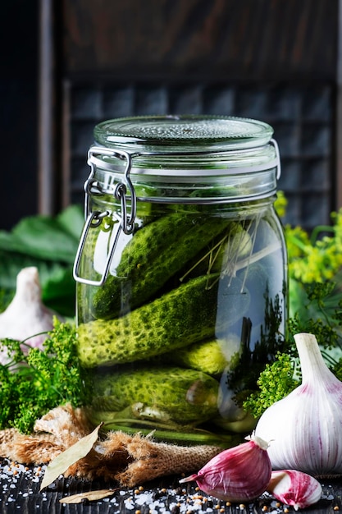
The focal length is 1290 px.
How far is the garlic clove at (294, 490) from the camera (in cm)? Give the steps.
Endpoints: (266, 490), (321, 490)
Actual size: about 2.5 cm
Size in pixels = 321 - 266 = 55 px
Distance from the camera = focal length * actual size / size in pixels = 1290 * 2.5 / 55 = 58.6 cm
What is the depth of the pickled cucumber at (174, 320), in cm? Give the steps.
Endpoints: (79, 359), (247, 291)
Actual size: about 8.8 cm
Size in pixels = sqrt((247 - 79)^2 + (359 - 291)^2) = 181 px
Distance from the camera = focal length * actual size / size in pixels = 1290 * 8.8 / 181 = 62.7 cm
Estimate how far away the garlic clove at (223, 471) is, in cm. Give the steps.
Endpoints: (200, 490), (269, 443)
Actual size: about 3.8 cm
Size in pixels = sqrt((269 - 200)^2 + (490 - 443)^2) = 83 px
Distance from the camera = focal length * actual size / size in pixels = 1290 * 3.8 / 83 = 59.1 cm
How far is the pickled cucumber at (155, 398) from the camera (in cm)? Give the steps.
Endpoints: (93, 385), (217, 399)
Actual size: about 6.1 cm
Size in pixels = sqrt((217 - 93)^2 + (399 - 385)^2) = 125 px
Distance from the camera = focal length * actual size / size in pixels = 1290 * 6.1 / 125 = 63.0 cm
